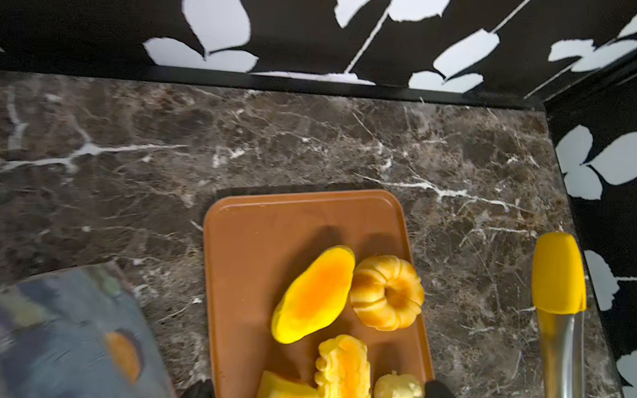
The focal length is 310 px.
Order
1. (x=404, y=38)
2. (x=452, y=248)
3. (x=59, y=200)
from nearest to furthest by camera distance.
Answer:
(x=59, y=200) → (x=404, y=38) → (x=452, y=248)

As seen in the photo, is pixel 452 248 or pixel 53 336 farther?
pixel 452 248

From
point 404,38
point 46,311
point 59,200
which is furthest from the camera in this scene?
point 404,38

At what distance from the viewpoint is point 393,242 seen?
438mm

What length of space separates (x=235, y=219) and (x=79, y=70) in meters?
0.247

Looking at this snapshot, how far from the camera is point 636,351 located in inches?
21.56

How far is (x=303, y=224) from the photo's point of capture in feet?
1.316

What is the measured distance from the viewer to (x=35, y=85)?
0.346 m

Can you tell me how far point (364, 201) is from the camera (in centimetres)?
44.0

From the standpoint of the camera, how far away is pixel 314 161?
0.436 meters

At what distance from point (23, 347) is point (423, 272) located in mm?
424

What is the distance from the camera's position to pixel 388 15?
39.4 centimetres

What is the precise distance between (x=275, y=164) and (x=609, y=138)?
0.608m

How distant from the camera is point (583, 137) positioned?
2.033ft

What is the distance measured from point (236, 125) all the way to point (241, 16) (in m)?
0.116

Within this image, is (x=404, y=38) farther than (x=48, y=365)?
Yes

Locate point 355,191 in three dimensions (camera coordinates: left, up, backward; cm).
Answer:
(-5.0, 0.8, -43.1)

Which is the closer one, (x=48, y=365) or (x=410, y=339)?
(x=48, y=365)

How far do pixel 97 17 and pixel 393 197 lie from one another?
1.327 feet

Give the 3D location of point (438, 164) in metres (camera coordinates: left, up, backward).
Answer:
(-0.190, 0.050, -0.507)

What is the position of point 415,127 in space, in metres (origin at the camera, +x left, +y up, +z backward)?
(-0.154, 0.105, -0.511)

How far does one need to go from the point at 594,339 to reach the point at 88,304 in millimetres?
704

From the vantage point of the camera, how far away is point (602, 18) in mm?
450
